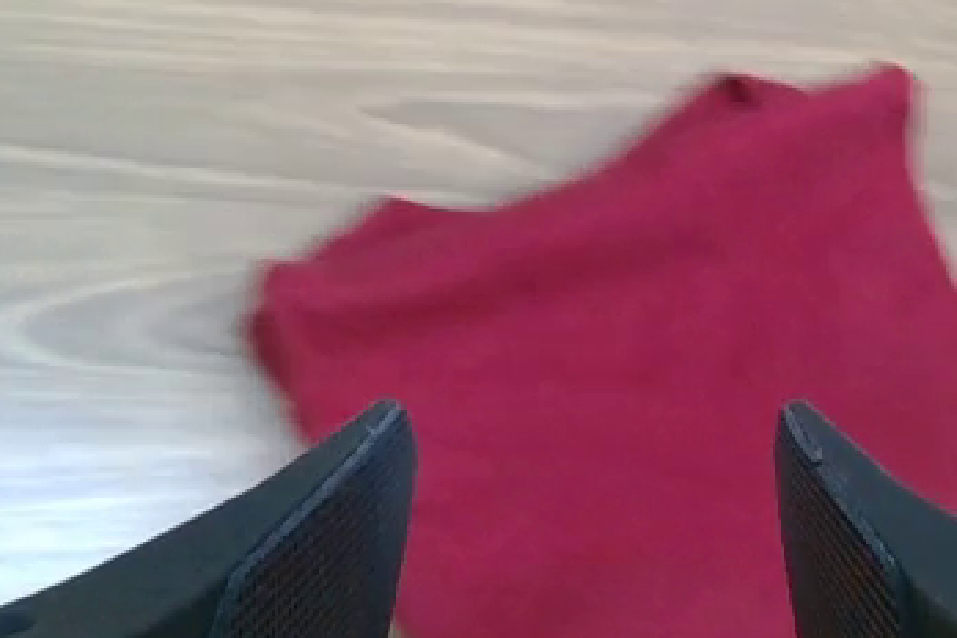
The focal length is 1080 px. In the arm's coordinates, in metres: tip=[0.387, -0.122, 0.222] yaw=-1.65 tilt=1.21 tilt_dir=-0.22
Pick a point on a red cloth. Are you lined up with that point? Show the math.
Red cloth: at (592, 345)
Spot straight below the gripper: (368, 543)
Gap right in the picture ≈ 0.064 m
Gap up in the picture ≈ 0.064 m
Picture right, in the arm's axes = (cos(yaw), sin(yaw)) = (cos(-1.65), sin(-1.65)) = (-0.079, -0.997)
Picture up, in the arm's axes = (-sin(yaw), cos(yaw)) = (0.997, -0.079)
Move = gap right * picture right + gap up * picture up = 0.064 * (-0.079, -0.997) + 0.064 * (0.997, -0.079) = (0.059, -0.069) m
New position = tip + move = (0.387, -0.122) + (0.059, -0.069) = (0.446, -0.191) m
Length of the move = sqrt(0.059^2 + (-0.069)^2) = 0.091 m
Lined up (within 0.02 m)? 0.091 >= 0.02, so no
